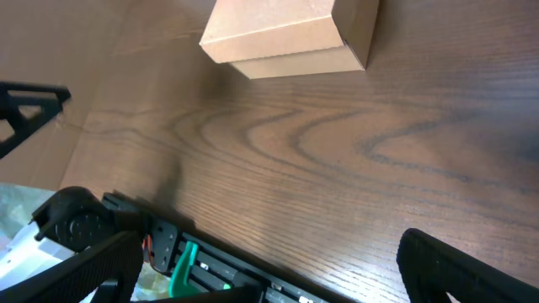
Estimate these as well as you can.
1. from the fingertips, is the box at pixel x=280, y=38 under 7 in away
no
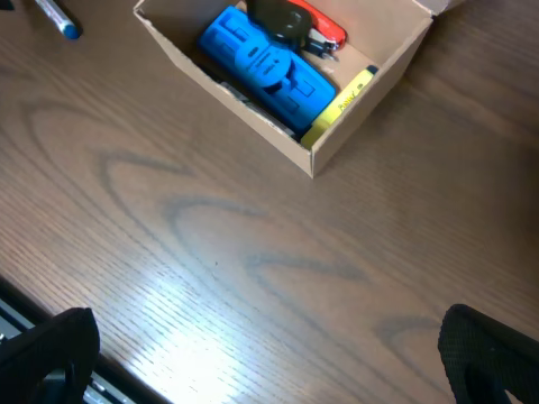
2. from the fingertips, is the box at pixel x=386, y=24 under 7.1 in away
no
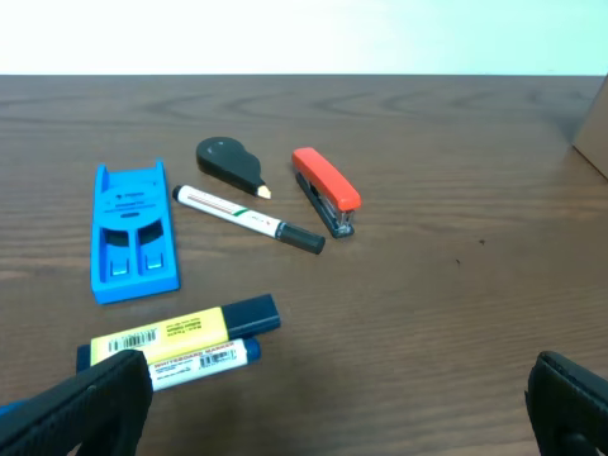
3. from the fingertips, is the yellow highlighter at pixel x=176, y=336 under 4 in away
no
